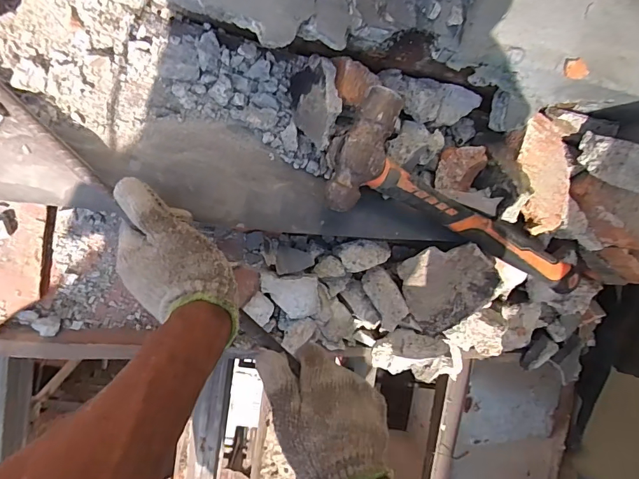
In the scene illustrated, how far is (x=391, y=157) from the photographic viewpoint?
45.6 centimetres

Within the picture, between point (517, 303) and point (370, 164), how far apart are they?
1.214ft

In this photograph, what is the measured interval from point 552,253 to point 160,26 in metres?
0.57

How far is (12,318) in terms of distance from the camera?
1.324 feet

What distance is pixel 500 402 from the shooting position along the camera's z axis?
765 millimetres

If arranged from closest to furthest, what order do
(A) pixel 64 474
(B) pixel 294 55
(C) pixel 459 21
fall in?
(A) pixel 64 474 → (C) pixel 459 21 → (B) pixel 294 55

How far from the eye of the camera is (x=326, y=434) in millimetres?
362

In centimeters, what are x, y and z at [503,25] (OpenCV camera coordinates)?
(17.3, -20.1, 40.5)

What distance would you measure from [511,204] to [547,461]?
680 mm

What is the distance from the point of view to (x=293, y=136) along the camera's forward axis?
430 millimetres

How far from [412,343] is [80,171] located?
1.327 feet

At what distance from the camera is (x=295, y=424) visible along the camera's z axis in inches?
14.43

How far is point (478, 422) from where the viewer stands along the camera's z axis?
2.547ft

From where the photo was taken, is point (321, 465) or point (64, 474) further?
point (321, 465)

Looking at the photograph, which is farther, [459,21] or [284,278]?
[284,278]

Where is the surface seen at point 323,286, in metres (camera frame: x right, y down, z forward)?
(0.004, 0.055, 0.499)

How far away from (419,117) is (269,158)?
6.50 inches

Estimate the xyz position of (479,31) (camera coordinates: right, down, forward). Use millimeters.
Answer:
(150, -195, 404)

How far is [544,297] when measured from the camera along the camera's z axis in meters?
0.65

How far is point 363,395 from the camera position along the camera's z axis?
396mm

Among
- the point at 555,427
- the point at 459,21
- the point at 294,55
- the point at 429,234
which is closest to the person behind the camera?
the point at 459,21

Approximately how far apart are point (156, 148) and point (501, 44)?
13.32 inches

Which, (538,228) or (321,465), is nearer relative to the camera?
(321,465)
